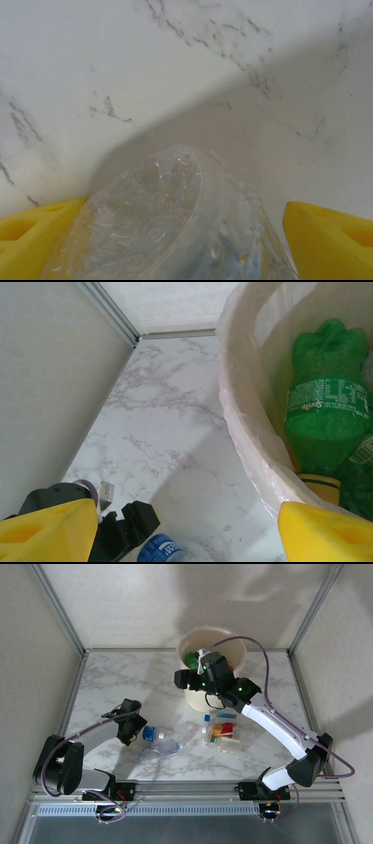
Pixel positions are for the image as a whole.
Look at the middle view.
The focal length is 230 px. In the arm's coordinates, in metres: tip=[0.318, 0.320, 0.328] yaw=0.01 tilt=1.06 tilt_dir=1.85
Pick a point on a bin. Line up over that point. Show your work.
Bin: at (244, 416)
Spot straight below the gripper: (282, 553)
Offset right in the image: about 0.026 m, after correcting for the viewing angle (in raw pixels, the point is left of the landing spot)
Offset up in the image: about 0.049 m
Image right, in the arm's axes = (cos(yaw), sin(yaw)) = (cos(0.01), sin(0.01)) = (1.000, 0.010)
Image up, in the arm's axes = (-sin(yaw), cos(yaw)) = (-0.010, 1.000)
Move = offset right * image right + offset up * image up = 0.026 * (1.000, 0.010) + 0.049 * (-0.010, 1.000) = (0.026, 0.049) m
New position = tip + move = (0.318, 0.320) + (0.026, 0.049) = (0.344, 0.369) m
Distance to move = sqrt(0.026^2 + 0.049^2) = 0.055 m
Lined up before the move (within 0.02 m)? 0.055 >= 0.02, so no
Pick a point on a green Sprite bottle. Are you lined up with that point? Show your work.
Green Sprite bottle: at (326, 404)
Spot straight below the gripper: (282, 553)
Offset right in the image: about 0.078 m
Offset up in the image: about 0.089 m
Image right, in the arm's axes = (cos(yaw), sin(yaw)) = (cos(0.01), sin(0.01)) = (1.000, 0.010)
Image up, in the arm's axes = (-sin(yaw), cos(yaw)) = (-0.010, 1.000)
Move = offset right * image right + offset up * image up = 0.078 * (1.000, 0.010) + 0.089 * (-0.010, 1.000) = (0.077, 0.090) m
New position = tip + move = (0.318, 0.320) + (0.077, 0.090) = (0.395, 0.410) m
Distance to move = sqrt(0.077^2 + 0.090^2) = 0.118 m
Lined up (within 0.02 m)? 0.118 >= 0.02, so no
